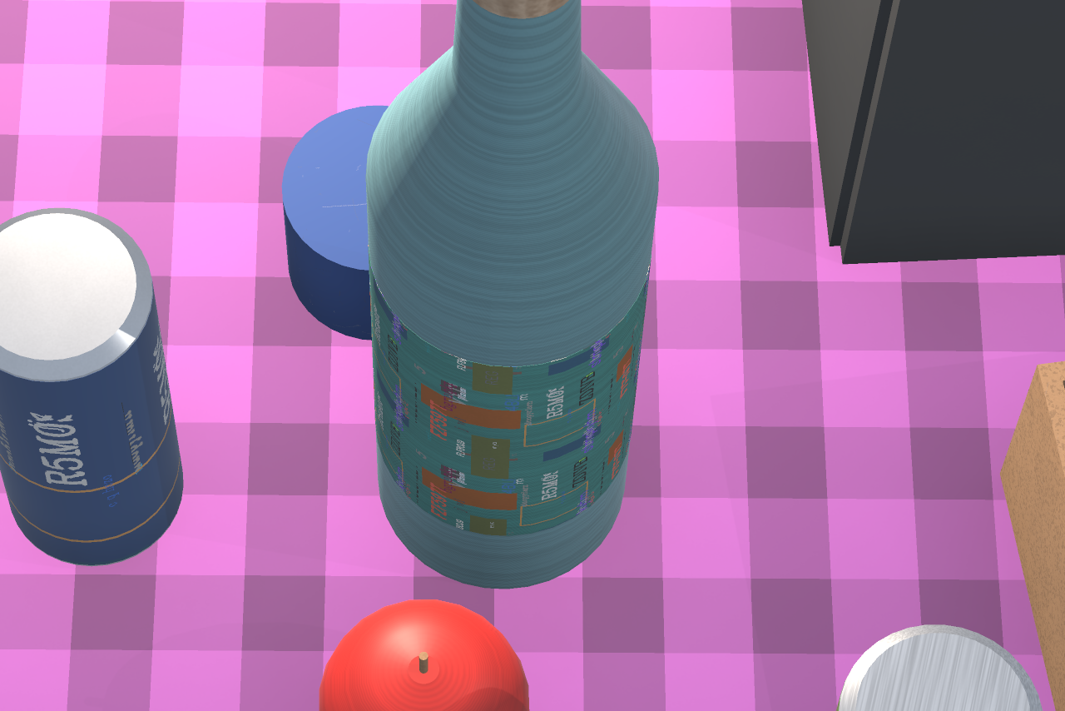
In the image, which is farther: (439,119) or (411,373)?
(411,373)

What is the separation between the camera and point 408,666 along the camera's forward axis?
0.970 meters

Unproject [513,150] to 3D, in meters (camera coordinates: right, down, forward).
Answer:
(-0.005, -0.050, 0.845)

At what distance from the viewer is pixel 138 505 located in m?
1.012

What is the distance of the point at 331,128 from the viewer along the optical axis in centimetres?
105.9

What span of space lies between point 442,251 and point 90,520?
0.619ft

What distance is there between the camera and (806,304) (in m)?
1.088

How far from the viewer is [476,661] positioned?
0.974 m

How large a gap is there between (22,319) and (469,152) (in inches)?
5.95

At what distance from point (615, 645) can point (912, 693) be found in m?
0.165

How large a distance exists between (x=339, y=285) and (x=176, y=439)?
2.78 inches

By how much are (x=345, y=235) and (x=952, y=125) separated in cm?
18.5

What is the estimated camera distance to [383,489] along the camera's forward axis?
1037 mm

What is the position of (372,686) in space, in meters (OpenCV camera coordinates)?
(-0.045, 0.093, 0.970)

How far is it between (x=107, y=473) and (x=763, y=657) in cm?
20.5

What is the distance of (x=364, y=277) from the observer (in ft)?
3.417

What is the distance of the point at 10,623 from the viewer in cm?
103.3

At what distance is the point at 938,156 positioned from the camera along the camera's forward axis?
1036mm

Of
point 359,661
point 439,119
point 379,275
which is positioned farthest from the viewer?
point 359,661

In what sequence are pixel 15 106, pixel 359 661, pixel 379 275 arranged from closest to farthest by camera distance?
pixel 379 275
pixel 359 661
pixel 15 106

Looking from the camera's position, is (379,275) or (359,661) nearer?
(379,275)

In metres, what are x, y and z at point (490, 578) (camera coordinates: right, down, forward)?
(-0.013, 0.067, 1.035)

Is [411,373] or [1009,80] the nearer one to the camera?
[411,373]
